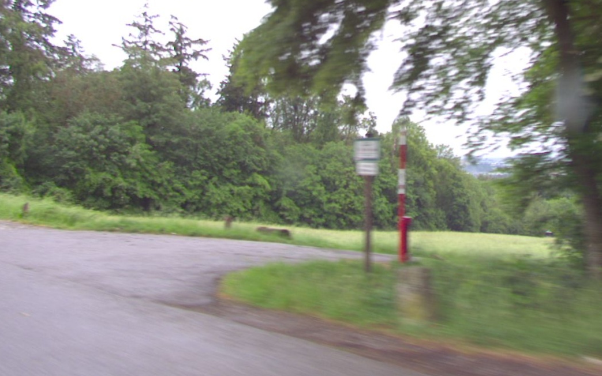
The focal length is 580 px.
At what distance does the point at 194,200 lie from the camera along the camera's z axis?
6730 centimetres

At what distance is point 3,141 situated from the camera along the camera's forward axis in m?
52.5

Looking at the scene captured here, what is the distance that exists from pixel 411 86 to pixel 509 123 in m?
3.71

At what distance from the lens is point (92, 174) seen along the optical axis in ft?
196

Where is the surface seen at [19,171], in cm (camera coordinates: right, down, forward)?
(-2775, -174, 5976)

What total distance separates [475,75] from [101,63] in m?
61.9

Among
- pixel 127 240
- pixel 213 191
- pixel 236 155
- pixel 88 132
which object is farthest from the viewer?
pixel 236 155

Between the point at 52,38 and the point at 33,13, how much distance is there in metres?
10.2

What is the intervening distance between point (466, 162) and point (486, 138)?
2.97 feet

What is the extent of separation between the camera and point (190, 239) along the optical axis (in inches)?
554

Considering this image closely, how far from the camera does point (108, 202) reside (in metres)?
61.1

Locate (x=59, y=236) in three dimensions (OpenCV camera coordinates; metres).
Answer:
(-5.11, 0.98, 12.90)

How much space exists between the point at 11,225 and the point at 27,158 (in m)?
47.9

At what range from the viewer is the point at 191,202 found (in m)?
67.5

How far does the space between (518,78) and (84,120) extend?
53014 mm

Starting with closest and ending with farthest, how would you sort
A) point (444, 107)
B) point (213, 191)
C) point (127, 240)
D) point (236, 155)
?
point (444, 107) → point (127, 240) → point (213, 191) → point (236, 155)

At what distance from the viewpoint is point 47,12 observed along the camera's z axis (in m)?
76.9

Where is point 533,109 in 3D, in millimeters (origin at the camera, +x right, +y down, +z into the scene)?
(6654, -2159, 15908)

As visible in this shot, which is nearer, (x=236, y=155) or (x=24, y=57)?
(x=24, y=57)

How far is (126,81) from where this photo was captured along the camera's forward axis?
72544 mm

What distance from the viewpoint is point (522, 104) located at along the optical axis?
47.7 feet

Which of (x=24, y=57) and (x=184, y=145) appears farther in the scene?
(x=184, y=145)

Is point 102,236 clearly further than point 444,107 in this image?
Yes
